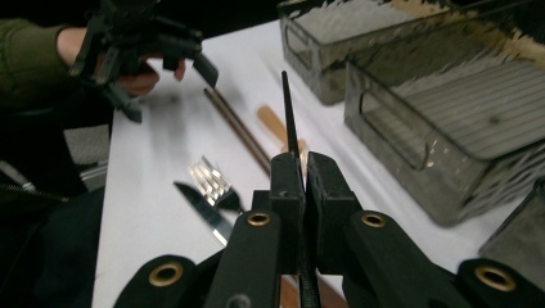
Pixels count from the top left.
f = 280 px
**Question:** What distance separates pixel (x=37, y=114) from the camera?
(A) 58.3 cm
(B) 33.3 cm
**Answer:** (B) 33.3 cm

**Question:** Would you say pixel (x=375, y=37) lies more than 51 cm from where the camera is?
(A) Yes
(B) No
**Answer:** (B) No

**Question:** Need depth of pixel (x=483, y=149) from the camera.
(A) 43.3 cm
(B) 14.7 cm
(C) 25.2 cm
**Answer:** (C) 25.2 cm

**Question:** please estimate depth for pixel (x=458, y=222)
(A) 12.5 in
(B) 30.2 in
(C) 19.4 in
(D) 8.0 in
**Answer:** (D) 8.0 in

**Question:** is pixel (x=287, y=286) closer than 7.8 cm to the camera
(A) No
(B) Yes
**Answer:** (A) No

